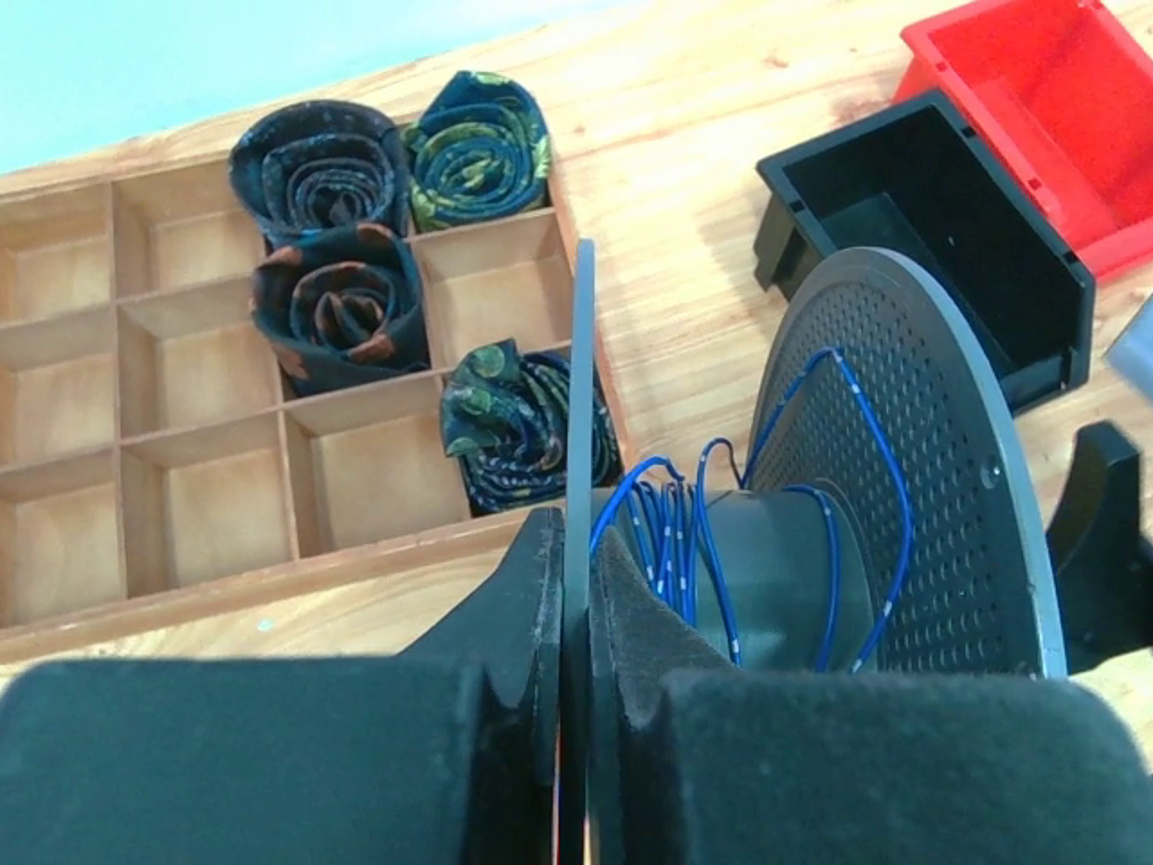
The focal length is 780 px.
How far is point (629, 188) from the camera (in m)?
0.51
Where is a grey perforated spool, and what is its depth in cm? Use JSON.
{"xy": [979, 617], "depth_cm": 12.1}
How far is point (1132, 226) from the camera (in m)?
0.49
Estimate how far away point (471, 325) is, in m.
0.47
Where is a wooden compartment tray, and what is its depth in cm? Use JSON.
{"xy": [166, 496], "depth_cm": 43.2}
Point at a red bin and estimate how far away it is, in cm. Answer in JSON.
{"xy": [1094, 127], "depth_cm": 48.5}
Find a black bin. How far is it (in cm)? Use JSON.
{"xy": [899, 184], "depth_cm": 48.5}
